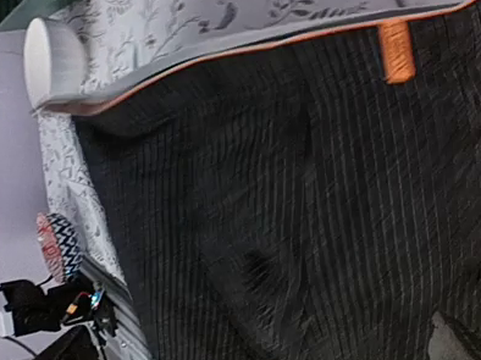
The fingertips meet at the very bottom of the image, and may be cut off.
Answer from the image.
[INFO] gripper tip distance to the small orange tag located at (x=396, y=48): 14 cm
